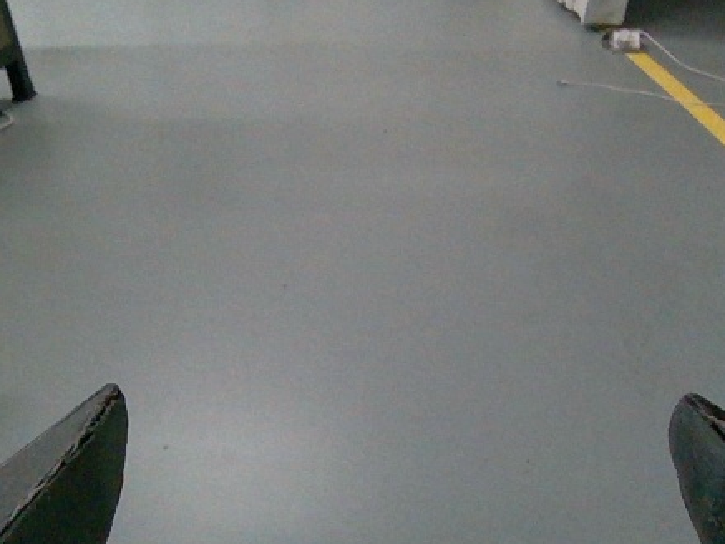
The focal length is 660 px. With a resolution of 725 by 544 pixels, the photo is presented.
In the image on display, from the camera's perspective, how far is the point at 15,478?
2.96 inches

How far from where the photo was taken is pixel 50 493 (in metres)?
0.075

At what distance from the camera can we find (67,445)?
8.1cm

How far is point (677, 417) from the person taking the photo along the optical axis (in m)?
0.100

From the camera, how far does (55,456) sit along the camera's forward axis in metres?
0.079

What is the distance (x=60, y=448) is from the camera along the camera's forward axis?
80 mm
